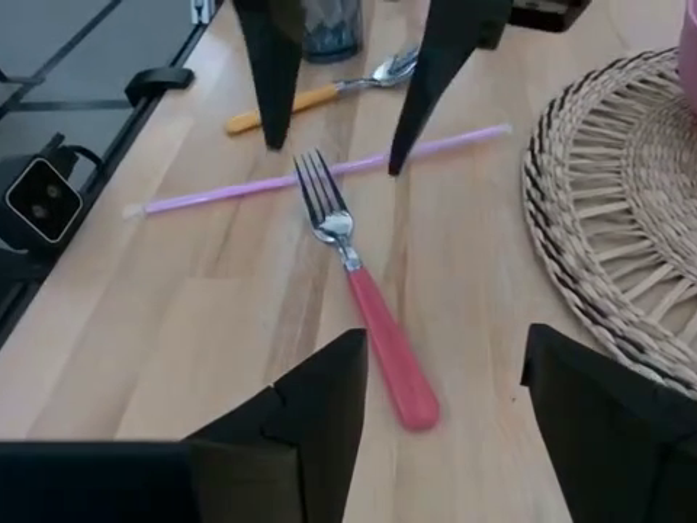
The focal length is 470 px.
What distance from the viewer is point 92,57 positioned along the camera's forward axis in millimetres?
2394

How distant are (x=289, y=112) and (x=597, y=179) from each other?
208mm

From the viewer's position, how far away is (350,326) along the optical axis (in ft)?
0.86

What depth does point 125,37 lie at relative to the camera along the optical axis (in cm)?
250.7

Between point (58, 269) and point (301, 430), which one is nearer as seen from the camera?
point (301, 430)

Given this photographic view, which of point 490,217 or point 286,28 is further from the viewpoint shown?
point 490,217

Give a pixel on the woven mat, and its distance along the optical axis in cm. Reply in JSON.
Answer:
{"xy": [686, 231], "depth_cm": 25.8}

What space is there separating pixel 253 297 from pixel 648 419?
0.810 feet

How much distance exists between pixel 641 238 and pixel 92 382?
1.055ft

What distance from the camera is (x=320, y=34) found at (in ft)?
1.42

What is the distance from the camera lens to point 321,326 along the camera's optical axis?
0.874 feet

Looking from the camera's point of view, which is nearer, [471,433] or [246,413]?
[246,413]

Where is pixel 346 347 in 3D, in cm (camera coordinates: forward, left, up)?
(9.3, 0.0, -1.7)

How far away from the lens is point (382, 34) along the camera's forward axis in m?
0.47

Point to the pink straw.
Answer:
(384,160)

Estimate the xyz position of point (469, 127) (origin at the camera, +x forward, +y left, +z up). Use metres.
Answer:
(0.360, -0.095, 0.105)

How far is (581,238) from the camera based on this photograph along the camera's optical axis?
269 mm

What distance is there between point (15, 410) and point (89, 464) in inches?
11.05

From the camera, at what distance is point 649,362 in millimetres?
215
